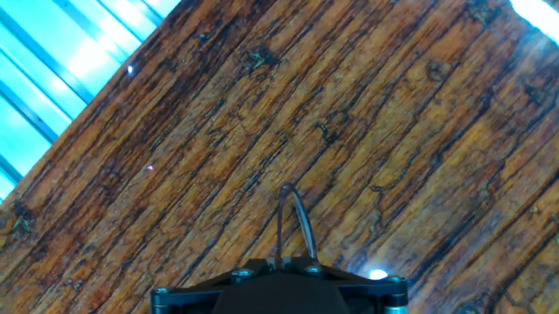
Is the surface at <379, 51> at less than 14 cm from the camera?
No.
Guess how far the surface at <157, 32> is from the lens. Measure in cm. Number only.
30.6
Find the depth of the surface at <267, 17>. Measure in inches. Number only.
12.1
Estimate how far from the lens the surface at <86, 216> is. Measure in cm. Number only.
29.6
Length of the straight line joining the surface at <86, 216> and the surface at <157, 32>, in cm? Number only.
15.0
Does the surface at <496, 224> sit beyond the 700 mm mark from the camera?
No.
